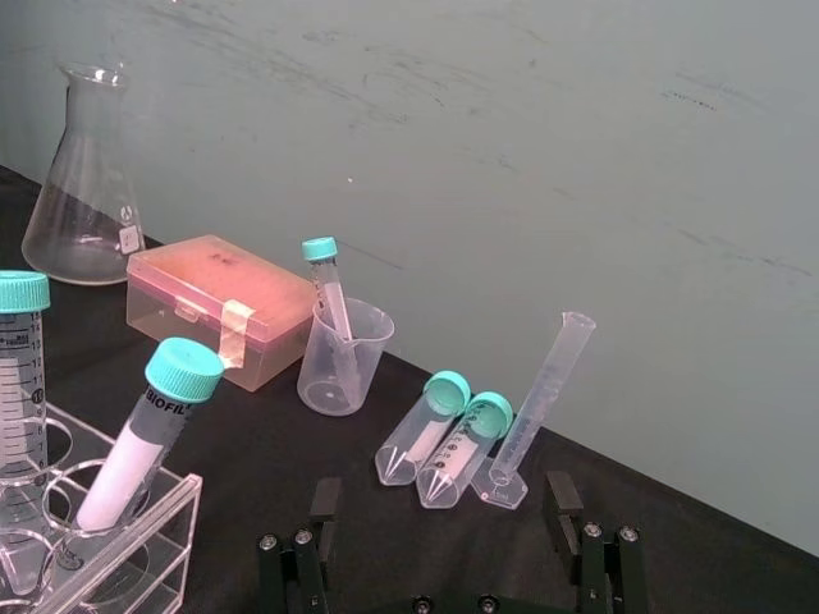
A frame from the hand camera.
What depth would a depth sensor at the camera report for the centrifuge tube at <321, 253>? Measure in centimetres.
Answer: around 32.7 cm
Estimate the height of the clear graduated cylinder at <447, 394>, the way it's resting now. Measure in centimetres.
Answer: around 3.5 cm
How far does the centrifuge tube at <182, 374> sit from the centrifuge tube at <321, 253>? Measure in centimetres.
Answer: around 18.1 cm
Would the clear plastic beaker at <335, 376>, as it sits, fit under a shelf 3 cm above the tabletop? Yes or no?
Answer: no
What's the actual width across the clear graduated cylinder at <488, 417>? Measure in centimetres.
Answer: around 2.9 cm
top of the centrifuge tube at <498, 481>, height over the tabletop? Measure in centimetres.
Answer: around 12.9 cm
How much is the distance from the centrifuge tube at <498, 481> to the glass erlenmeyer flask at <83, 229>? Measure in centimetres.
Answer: around 35.5 cm
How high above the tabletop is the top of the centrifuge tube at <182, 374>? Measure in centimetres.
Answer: around 12.5 cm
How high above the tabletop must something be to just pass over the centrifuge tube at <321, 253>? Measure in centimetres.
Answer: around 11.1 cm
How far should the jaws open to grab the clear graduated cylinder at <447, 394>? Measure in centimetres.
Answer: around 2.9 cm
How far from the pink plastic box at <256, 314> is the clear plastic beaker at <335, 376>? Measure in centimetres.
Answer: around 6.7 cm
